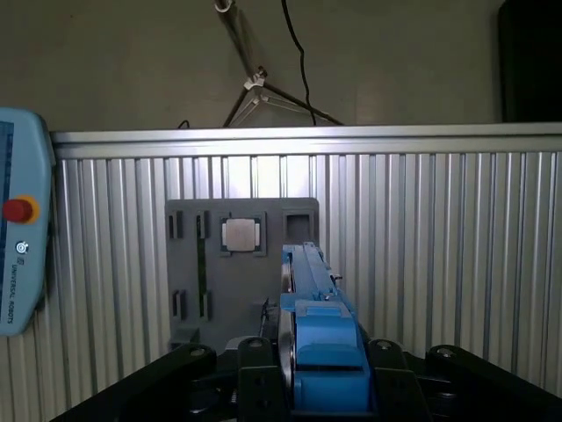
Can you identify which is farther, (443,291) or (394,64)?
(394,64)

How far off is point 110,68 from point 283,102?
0.65 metres

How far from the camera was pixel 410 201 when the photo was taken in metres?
0.47

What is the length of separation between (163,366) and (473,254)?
473 mm

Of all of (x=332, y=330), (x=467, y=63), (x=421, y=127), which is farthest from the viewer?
(x=467, y=63)

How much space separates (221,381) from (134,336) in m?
0.44

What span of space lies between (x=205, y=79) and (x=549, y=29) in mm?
1119

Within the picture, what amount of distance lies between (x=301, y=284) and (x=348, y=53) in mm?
1236

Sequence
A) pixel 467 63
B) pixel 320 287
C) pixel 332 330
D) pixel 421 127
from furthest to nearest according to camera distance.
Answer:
pixel 467 63, pixel 421 127, pixel 320 287, pixel 332 330

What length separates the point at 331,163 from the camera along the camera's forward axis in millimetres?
465

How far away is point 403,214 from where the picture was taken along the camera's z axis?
1.539 feet

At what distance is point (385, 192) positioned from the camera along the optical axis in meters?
0.47

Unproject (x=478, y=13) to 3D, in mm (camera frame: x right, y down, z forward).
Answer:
(691, -707, 1202)

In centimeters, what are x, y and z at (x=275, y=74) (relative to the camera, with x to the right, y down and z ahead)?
(-1.8, -50.0, 122.5)

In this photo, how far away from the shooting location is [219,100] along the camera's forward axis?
124.7 centimetres

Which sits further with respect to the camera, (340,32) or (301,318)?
(340,32)

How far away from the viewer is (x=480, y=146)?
1.505 feet

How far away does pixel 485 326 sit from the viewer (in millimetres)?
474

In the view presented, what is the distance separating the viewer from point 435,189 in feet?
1.53

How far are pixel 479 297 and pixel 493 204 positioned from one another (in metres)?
0.13

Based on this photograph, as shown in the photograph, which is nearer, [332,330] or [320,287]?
[332,330]

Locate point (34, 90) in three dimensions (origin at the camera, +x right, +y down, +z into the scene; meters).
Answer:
(-0.915, -0.468, 1.280)

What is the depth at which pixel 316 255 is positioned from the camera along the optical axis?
212 mm
